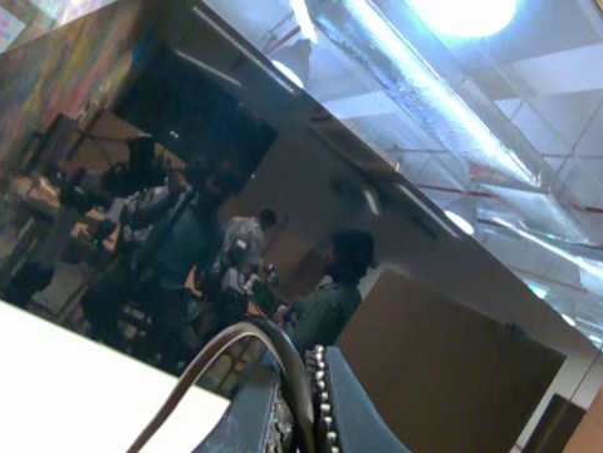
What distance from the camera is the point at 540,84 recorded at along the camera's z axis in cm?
226.6

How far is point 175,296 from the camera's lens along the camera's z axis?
639mm

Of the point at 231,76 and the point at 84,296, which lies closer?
the point at 84,296

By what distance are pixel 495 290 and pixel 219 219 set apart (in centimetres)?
59.6

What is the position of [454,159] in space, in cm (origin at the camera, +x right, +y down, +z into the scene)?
(86.9, -38.3, 232.1)

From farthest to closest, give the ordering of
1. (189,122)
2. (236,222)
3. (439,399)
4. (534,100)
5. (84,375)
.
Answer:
(534,100), (439,399), (236,222), (189,122), (84,375)

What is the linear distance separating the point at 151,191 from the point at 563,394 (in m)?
0.999

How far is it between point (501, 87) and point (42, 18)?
2330 mm

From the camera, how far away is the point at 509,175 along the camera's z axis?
253.8cm

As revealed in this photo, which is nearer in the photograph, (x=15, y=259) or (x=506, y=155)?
(x=15, y=259)

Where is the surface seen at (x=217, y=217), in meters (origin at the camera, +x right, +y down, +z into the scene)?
(-0.135, -0.015, 0.660)

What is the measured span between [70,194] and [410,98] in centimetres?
169.4

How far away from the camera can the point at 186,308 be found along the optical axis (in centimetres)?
64.7

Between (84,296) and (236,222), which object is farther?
(236,222)

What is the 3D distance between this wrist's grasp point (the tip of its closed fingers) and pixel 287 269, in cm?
62.2

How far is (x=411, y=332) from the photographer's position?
80.8cm

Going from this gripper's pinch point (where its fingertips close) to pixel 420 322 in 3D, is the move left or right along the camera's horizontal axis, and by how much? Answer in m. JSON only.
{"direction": "right", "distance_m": 0.238}

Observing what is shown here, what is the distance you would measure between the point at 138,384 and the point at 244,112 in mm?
427

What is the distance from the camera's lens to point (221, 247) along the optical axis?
664mm

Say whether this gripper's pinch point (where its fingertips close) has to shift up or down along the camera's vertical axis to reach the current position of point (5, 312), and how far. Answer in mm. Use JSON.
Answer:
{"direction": "down", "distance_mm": 62}

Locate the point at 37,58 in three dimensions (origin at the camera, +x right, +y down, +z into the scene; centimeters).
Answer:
(-35.3, -22.4, 54.0)

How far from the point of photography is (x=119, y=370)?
19.87 inches

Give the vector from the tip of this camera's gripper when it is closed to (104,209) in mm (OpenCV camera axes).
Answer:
(-283, -58, 492)

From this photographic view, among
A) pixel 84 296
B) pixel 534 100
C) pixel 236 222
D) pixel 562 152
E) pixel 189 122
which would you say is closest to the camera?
pixel 84 296

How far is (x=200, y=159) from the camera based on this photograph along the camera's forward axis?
638mm

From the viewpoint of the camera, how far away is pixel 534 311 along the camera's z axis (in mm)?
885

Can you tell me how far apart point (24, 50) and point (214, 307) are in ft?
1.467
